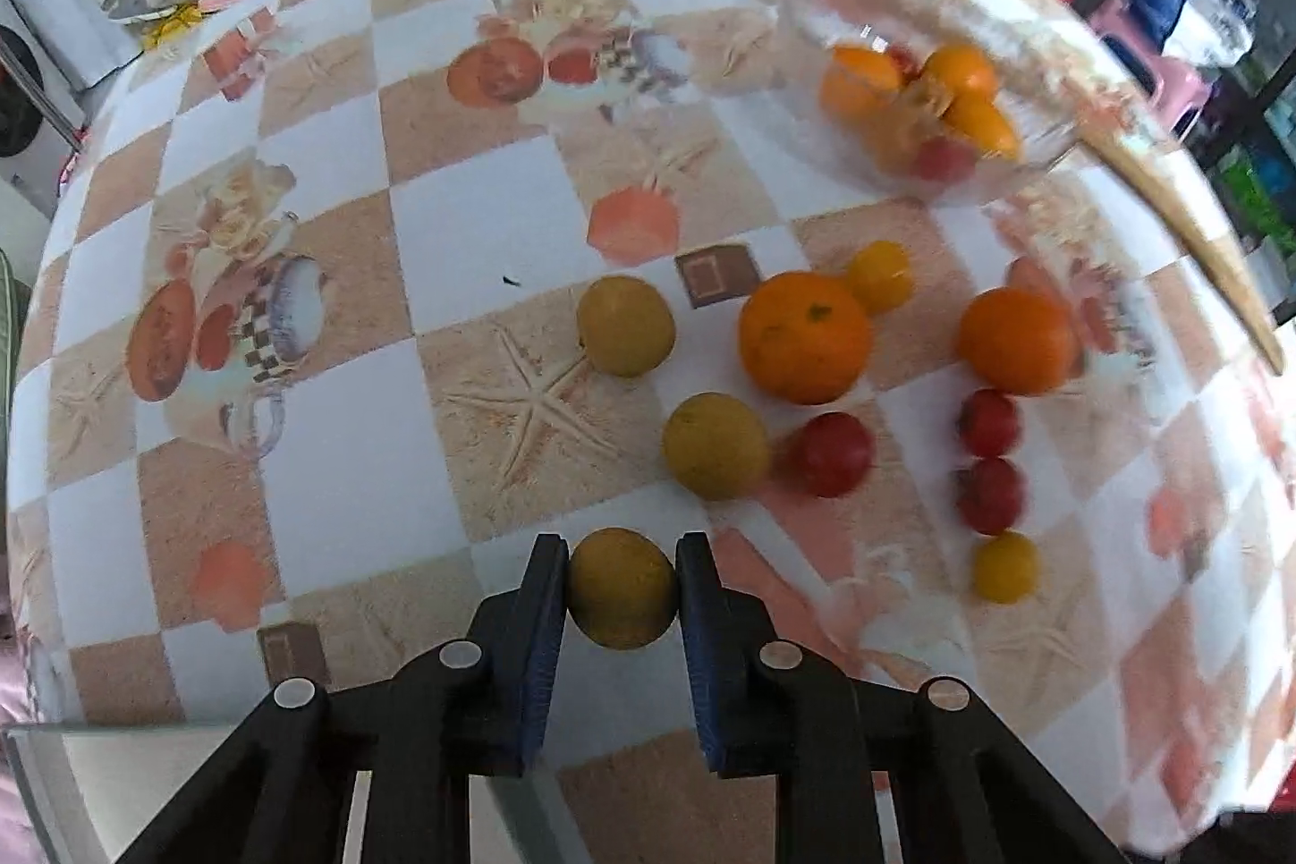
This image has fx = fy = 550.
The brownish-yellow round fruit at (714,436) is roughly 2.8 cm across.
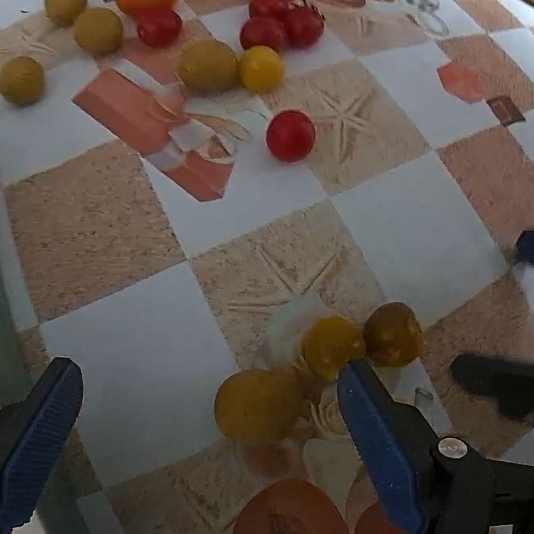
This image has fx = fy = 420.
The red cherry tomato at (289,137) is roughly 2.0 cm across.
